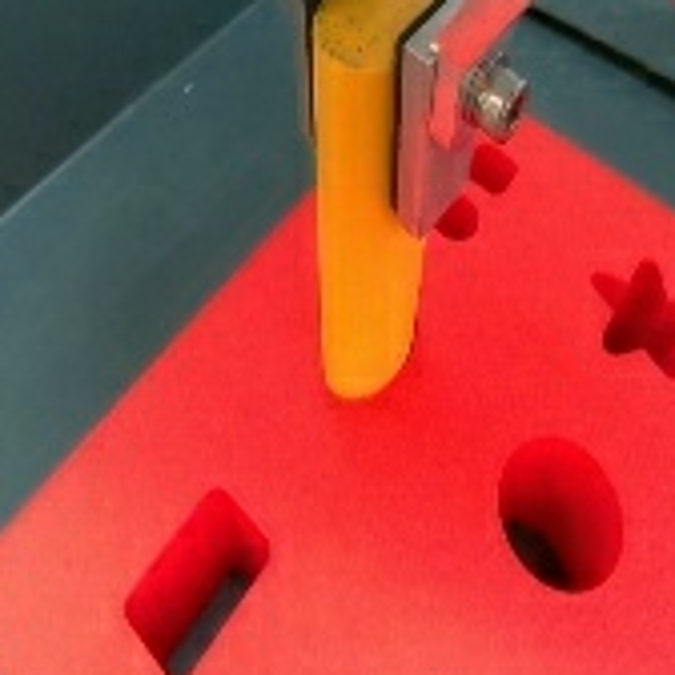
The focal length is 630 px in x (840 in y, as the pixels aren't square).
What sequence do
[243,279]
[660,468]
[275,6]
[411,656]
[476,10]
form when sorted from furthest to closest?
1. [275,6]
2. [243,279]
3. [660,468]
4. [411,656]
5. [476,10]

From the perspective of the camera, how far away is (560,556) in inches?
8.27

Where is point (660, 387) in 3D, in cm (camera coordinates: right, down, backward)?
(10.1, 1.2, -19.5)

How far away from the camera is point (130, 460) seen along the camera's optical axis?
0.18 meters

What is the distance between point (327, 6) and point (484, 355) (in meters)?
0.11

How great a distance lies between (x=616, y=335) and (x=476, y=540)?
0.09 m

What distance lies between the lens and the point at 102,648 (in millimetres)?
162

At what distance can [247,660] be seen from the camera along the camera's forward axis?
161 millimetres

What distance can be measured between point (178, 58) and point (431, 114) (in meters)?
0.26

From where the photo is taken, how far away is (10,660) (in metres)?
0.16

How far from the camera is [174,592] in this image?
0.19 meters

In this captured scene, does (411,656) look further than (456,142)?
Yes

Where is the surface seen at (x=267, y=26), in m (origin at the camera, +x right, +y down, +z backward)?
(-0.041, -0.137, -0.358)

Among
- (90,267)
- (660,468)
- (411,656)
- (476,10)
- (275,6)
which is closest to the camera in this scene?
(476,10)

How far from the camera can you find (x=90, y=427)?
0.24 meters

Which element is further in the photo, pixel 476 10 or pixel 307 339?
pixel 307 339

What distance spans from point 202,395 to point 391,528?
65 mm

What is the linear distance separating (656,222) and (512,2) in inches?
5.98

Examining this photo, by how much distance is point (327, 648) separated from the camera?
0.16 meters

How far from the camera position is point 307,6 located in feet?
0.40

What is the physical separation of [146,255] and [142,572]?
0.455ft

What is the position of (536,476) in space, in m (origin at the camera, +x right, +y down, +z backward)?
(0.063, 0.033, -0.199)
